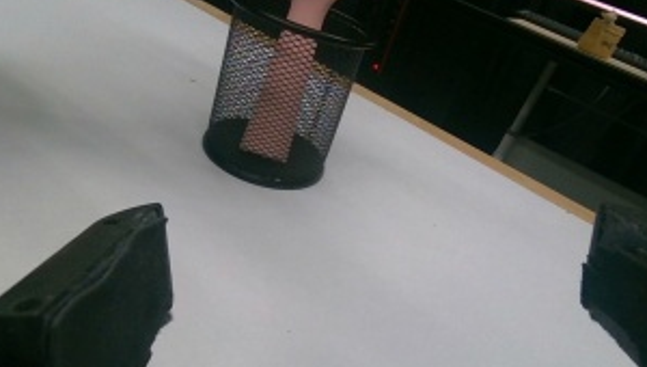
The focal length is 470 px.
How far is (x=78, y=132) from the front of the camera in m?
0.274

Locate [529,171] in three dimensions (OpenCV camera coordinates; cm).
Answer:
(76.2, -4.3, 170.9)

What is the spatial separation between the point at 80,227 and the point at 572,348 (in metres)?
0.256

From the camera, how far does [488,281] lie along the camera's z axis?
0.921ft

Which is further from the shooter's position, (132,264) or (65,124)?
(65,124)

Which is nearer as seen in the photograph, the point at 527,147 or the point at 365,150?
the point at 365,150

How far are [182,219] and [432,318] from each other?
0.446ft

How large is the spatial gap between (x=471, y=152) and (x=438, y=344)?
1.135 ft

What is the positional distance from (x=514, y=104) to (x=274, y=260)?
1637 millimetres

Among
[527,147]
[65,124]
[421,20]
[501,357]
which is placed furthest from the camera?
[421,20]

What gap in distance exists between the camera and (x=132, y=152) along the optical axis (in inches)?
10.84

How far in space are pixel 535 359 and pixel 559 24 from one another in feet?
4.753

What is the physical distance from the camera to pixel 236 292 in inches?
8.17

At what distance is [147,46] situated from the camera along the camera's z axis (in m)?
0.426

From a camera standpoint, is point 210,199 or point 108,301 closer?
point 108,301

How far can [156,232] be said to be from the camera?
0.265 feet

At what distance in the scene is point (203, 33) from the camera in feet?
1.699

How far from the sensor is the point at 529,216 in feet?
1.254

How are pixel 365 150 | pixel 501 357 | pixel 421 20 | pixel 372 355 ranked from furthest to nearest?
1. pixel 421 20
2. pixel 365 150
3. pixel 501 357
4. pixel 372 355

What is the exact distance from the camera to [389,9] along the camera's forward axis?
191.3cm

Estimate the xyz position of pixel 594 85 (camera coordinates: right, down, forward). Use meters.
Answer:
(0.908, -0.329, 1.544)

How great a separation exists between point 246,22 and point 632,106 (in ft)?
5.407

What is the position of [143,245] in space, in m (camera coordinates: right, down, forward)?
(-0.029, 0.010, 0.076)
